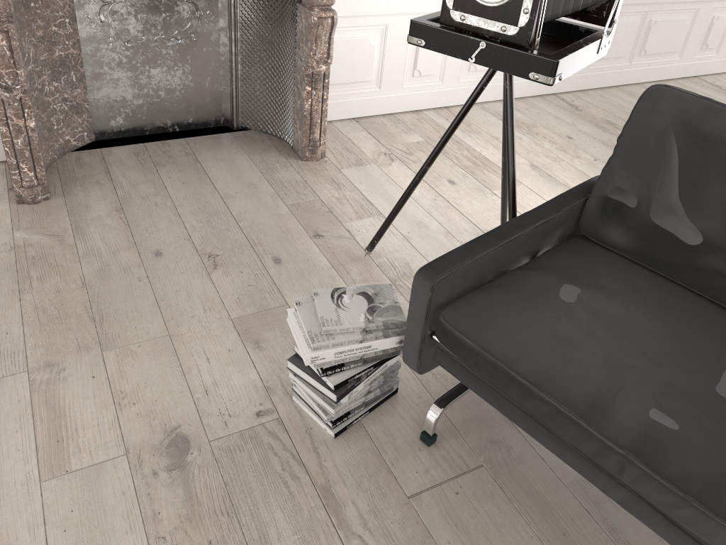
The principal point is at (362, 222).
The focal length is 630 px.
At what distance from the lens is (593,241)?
6.56ft

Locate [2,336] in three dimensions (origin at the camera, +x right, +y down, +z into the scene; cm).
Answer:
(-119, 38, 207)

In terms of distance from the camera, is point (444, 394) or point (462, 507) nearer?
point (462, 507)

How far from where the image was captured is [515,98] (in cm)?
442

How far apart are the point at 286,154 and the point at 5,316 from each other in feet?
5.32

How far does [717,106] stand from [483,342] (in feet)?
3.15

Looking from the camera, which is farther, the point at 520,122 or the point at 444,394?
the point at 520,122

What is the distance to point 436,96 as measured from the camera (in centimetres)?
406

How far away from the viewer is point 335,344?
1.71 m

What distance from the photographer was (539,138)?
3.86m

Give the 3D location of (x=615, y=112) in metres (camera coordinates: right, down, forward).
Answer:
(1.76, -0.76, 4.36)

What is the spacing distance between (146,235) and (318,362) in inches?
48.7

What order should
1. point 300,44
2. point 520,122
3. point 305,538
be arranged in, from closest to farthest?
point 305,538
point 300,44
point 520,122

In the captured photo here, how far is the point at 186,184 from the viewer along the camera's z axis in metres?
3.01

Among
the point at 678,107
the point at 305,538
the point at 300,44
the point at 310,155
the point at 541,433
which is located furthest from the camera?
the point at 310,155

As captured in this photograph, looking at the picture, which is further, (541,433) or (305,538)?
(305,538)

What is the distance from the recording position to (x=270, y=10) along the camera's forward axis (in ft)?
10.5

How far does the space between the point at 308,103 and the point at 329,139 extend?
17.3 inches

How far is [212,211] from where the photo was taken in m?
2.83

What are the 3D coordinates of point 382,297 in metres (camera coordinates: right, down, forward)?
(0.06, 0.22, 1.85)

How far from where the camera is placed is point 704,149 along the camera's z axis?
1.76m

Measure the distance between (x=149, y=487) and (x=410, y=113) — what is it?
9.44 feet

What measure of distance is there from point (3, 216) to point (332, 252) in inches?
54.9
